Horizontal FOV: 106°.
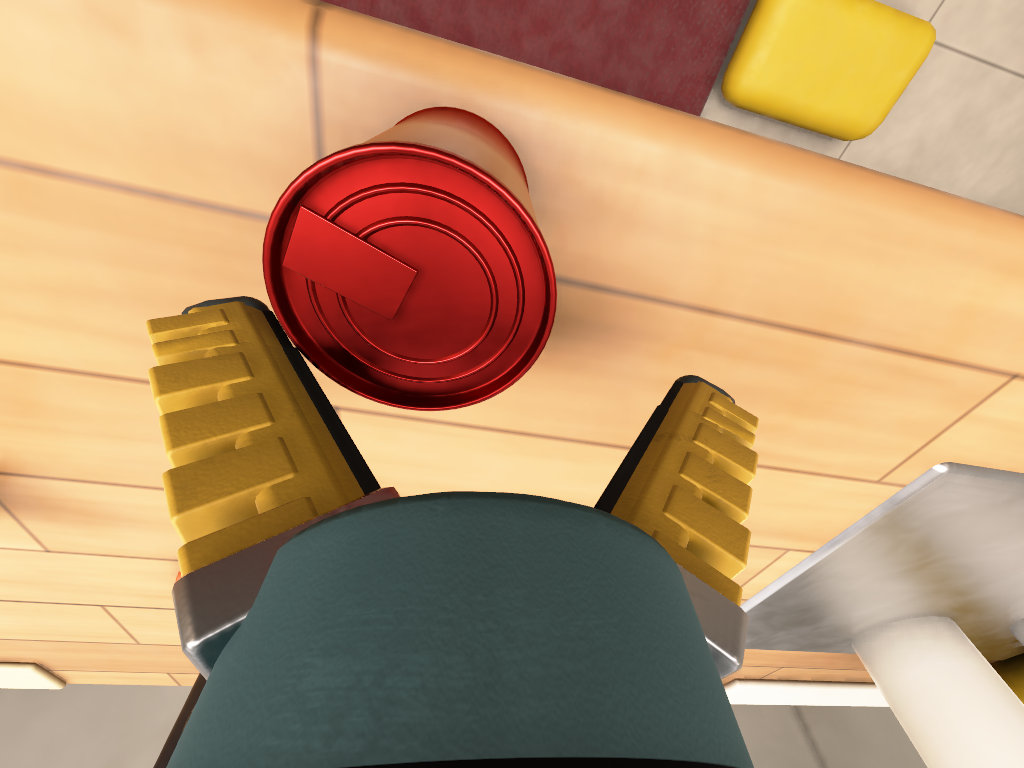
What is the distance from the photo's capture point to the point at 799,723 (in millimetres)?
2050

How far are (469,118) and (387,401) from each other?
0.314ft

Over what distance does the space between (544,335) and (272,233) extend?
0.190 ft

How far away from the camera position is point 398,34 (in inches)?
5.04

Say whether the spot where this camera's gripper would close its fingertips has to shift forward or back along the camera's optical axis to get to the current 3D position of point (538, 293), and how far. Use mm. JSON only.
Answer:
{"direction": "back", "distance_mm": 31}

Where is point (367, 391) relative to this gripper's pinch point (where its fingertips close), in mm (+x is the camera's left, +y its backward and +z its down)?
(28, 18, 3)

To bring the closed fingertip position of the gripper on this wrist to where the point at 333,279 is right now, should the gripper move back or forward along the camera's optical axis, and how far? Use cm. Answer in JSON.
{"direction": "back", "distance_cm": 3.7}

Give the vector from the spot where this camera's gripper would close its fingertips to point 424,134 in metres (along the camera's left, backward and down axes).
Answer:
(0.010, 0.037, -0.052)

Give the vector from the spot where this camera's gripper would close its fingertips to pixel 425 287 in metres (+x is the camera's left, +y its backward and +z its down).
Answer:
(0.010, 0.033, -0.021)

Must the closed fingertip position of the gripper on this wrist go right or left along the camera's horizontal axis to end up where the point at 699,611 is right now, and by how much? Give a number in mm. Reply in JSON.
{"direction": "right", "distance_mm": 36}

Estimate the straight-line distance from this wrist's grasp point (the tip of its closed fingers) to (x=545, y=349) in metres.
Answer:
0.09

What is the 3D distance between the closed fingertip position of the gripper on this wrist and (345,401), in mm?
131

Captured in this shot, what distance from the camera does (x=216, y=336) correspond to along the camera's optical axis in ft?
0.27

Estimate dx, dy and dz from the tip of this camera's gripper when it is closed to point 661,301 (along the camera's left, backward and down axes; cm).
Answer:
(-8.0, -6.7, -3.9)

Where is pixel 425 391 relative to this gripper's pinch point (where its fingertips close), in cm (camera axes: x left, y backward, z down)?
(1.4, 1.4, 0.3)

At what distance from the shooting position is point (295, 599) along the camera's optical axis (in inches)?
1.59

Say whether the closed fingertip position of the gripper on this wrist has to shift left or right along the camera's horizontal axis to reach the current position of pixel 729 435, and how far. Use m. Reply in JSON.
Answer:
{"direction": "right", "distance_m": 0.064}

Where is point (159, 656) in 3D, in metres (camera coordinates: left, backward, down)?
(0.408, -0.448, 0.315)

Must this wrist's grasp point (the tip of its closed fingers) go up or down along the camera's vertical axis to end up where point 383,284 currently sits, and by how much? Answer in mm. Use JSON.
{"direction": "up", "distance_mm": 20}

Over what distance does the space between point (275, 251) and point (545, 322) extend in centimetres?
5.7
